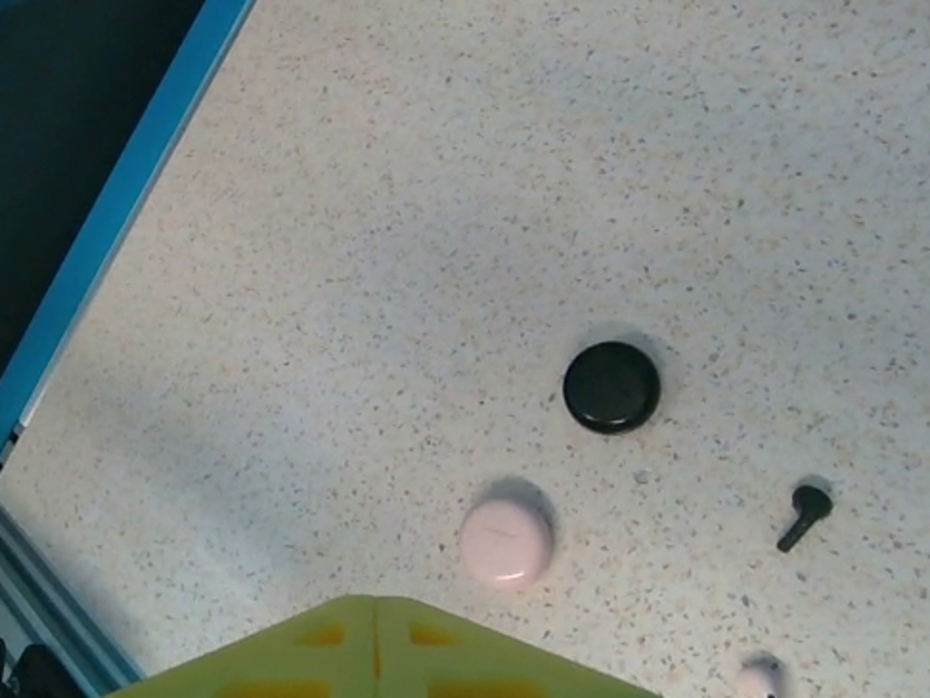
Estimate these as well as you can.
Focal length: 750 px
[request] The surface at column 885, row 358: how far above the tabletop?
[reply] 0.0 inches
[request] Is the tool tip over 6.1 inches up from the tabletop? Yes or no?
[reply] yes
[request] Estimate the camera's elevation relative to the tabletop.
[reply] 15.9 inches
